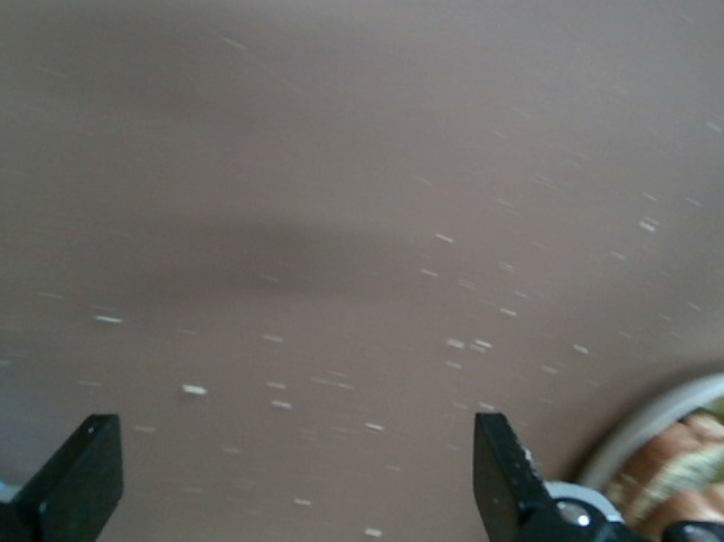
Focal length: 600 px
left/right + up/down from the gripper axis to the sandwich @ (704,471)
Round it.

9 inches right, 4 inches down

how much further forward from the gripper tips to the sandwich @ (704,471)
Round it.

About 6 inches

